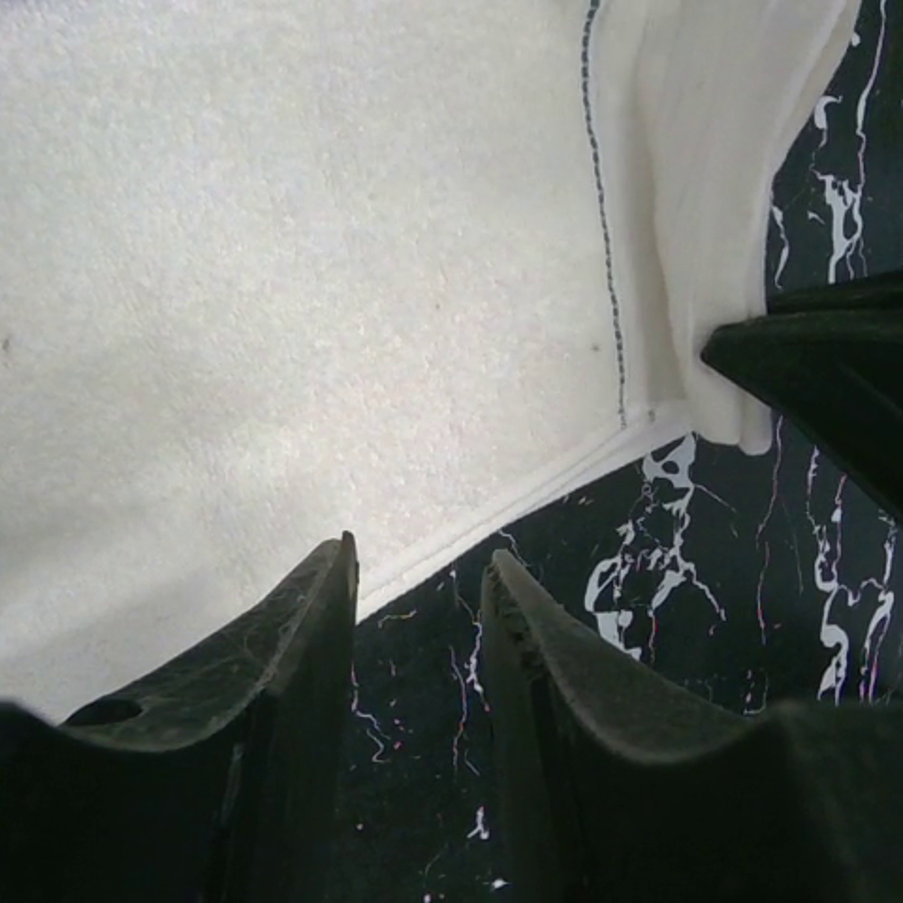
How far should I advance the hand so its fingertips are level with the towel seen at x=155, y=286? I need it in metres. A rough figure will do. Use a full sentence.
The towel seen at x=155, y=286 lies ahead of the gripper tips, along the gripper axis, by 0.06 metres.
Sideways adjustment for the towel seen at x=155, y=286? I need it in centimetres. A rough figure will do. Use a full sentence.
I need to move sideways to line up with the towel seen at x=155, y=286, and the move is 6 centimetres left.
